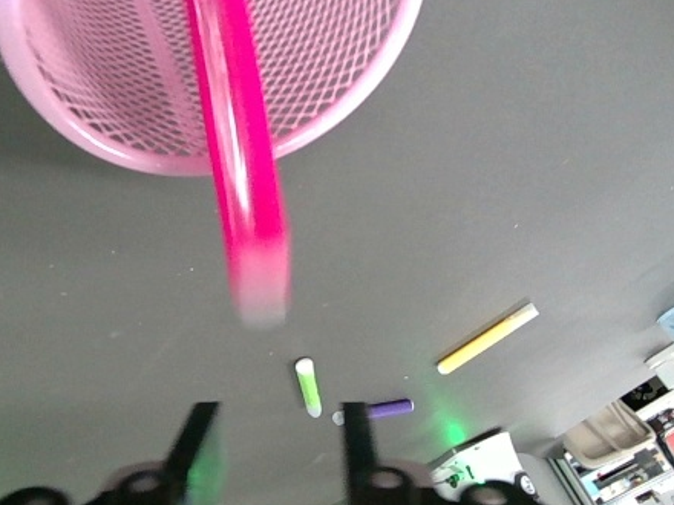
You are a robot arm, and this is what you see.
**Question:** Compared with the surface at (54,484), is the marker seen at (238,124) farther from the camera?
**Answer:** nope

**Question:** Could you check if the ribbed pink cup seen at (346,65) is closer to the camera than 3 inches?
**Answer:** nope

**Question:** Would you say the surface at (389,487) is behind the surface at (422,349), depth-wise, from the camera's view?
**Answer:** nope

